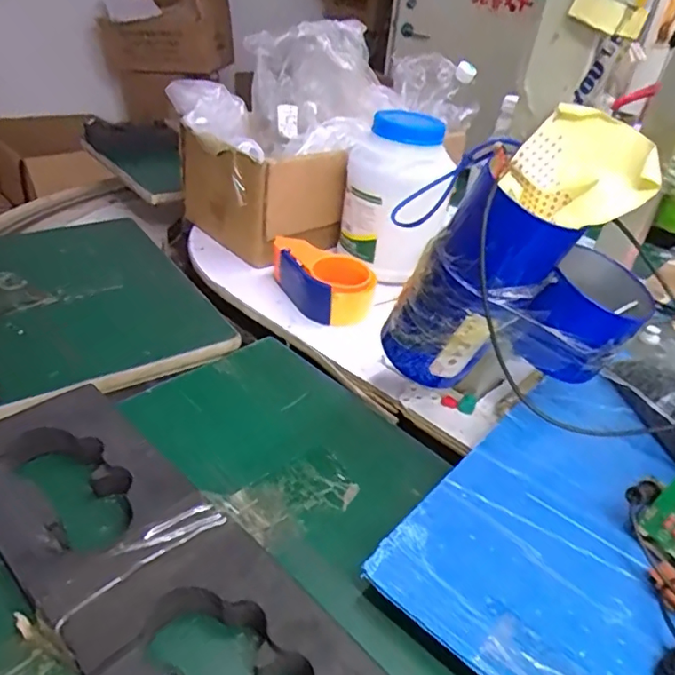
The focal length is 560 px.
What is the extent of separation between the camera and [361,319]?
0.705 metres

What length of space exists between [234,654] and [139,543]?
0.098 metres

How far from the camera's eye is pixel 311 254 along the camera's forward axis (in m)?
0.766

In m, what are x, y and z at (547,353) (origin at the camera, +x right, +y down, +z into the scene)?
(0.182, 0.013, 0.481)

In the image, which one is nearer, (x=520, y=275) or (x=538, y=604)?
(x=538, y=604)

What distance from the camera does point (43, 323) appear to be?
65.7 cm

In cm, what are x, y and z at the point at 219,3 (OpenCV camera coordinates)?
(-35.4, -100.5, 166.9)

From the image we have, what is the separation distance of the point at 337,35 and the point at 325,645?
2.440 ft

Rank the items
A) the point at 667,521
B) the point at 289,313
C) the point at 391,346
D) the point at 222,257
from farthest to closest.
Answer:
the point at 222,257
the point at 289,313
the point at 391,346
the point at 667,521

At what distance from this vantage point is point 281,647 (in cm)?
34.6

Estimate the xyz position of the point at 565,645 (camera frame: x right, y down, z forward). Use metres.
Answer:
(0.146, 0.197, 0.356)

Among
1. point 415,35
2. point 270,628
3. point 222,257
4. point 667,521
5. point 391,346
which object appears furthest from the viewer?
point 415,35

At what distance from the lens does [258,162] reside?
69.0 cm

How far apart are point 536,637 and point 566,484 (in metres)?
0.150

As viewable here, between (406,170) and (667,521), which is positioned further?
(406,170)

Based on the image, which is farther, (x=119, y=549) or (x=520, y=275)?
(x=520, y=275)

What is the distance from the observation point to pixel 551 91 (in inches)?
17.13

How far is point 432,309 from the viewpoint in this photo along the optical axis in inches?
18.91

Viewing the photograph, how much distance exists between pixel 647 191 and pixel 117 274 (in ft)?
2.006

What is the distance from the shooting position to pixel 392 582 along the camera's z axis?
1.268ft

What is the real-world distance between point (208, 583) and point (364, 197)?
0.525 meters

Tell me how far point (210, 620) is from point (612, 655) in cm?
26.3

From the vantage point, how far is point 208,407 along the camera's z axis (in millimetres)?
549
